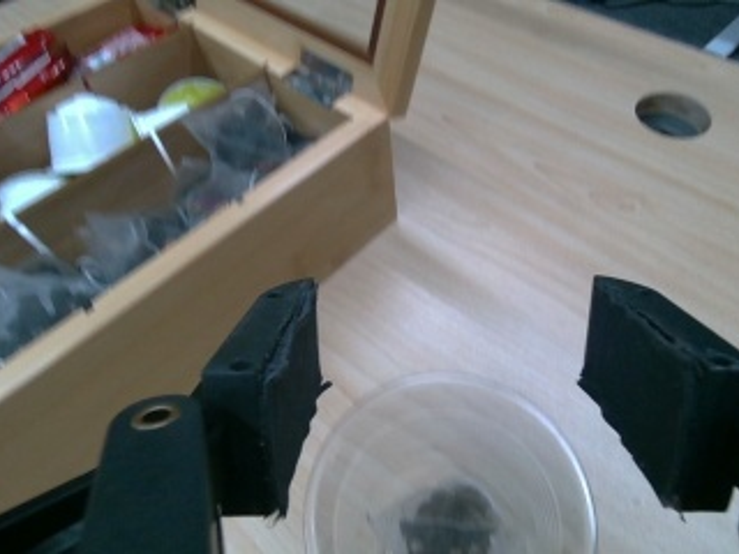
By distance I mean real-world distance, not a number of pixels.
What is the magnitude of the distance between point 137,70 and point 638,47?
1.161ft

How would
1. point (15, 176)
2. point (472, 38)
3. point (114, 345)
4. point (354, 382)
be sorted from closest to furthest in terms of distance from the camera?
point (114, 345), point (354, 382), point (15, 176), point (472, 38)

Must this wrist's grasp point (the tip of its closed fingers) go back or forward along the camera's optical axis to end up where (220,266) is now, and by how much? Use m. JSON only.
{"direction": "forward", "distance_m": 0.101}

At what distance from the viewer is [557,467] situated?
8.26 inches

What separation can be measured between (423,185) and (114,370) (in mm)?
194

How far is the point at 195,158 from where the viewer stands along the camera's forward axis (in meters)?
0.262

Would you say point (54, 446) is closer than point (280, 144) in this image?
Yes

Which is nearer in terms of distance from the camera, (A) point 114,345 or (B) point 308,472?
(A) point 114,345

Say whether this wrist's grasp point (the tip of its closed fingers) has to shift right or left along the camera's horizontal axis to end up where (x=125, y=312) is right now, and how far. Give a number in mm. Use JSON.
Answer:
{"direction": "left", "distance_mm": 107}

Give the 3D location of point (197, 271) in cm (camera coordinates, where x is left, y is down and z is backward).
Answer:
(6.8, -0.2, -20.5)

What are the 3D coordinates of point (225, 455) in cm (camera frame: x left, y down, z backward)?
(2.0, 2.5, -7.2)

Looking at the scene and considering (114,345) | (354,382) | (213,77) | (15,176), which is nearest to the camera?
(114,345)

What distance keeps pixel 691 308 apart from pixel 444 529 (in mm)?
165

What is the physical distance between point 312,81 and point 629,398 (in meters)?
0.226

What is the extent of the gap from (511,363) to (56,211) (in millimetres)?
218

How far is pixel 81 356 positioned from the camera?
0.187 m

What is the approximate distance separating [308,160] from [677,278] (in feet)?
0.657

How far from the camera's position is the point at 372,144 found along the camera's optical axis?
241mm

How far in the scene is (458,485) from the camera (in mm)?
210

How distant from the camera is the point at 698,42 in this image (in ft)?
4.552

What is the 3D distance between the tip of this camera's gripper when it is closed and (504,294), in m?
0.158

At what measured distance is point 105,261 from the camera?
0.222 metres

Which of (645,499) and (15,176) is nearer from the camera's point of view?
(645,499)

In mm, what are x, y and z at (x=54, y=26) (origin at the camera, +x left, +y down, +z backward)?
(188, -150, -315)

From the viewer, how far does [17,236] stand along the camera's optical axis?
0.227 m

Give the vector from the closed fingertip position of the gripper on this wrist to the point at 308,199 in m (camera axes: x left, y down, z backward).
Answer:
(0.045, -0.042, -0.119)

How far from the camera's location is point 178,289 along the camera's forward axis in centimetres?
20.4
